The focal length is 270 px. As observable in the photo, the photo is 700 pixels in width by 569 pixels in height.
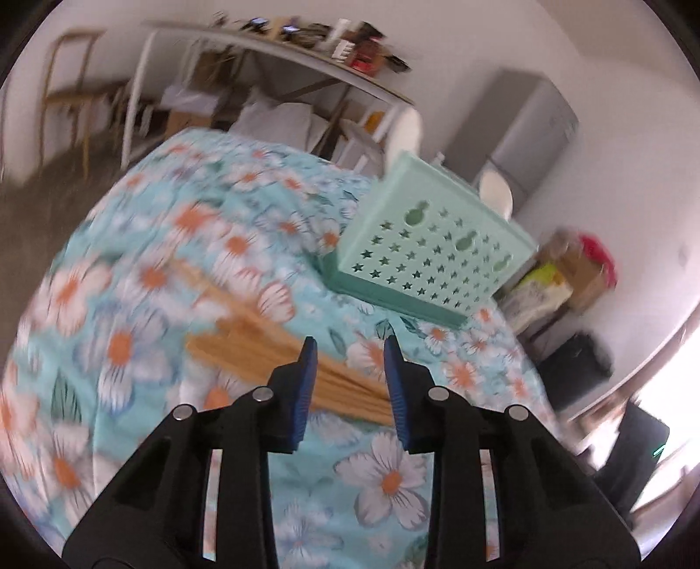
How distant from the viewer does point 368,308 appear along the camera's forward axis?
0.25 metres

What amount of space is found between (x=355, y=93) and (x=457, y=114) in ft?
3.01

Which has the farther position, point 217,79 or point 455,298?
point 217,79

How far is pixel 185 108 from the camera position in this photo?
85.3cm

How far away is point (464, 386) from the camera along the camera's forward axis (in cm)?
23.4

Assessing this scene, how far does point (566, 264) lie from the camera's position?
124.7 centimetres

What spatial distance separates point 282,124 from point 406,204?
1383 mm

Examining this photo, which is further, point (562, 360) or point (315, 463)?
point (562, 360)

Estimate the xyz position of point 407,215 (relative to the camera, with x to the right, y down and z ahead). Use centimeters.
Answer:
(4.4, -5.0, 20.6)

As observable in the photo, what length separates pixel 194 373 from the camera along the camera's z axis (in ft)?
0.41

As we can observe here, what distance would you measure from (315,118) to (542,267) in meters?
1.63

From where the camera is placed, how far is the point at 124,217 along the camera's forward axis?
168mm

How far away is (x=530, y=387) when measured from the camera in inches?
11.56

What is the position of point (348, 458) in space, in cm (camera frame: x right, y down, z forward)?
(-0.2, 10.9, 13.7)

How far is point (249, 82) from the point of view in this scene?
151.6cm

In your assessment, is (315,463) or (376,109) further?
(376,109)

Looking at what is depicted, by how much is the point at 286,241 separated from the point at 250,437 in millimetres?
199
